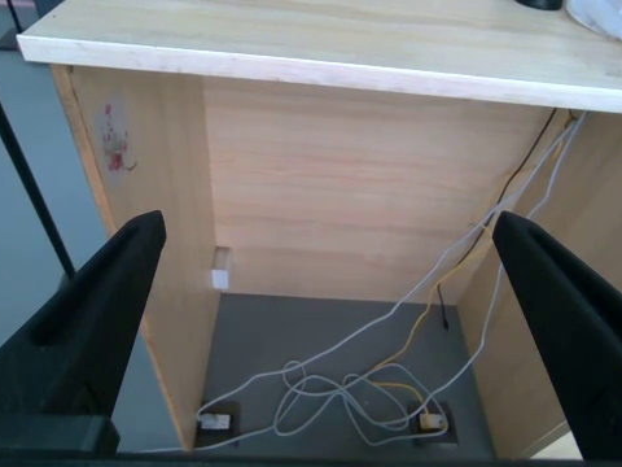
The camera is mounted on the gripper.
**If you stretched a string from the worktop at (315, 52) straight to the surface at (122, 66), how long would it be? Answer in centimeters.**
Roughly 15.0 cm.

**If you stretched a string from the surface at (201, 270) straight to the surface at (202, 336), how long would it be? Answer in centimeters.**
Roughly 19.3 cm.

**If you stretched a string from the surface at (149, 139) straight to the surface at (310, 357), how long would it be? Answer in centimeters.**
Roughly 84.2 cm.

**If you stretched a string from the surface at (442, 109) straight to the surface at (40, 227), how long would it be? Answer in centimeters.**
Roughly 130.5 cm.

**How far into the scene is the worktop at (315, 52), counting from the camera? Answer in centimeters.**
34.4 cm from the camera.

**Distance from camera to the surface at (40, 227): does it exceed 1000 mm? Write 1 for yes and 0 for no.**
1

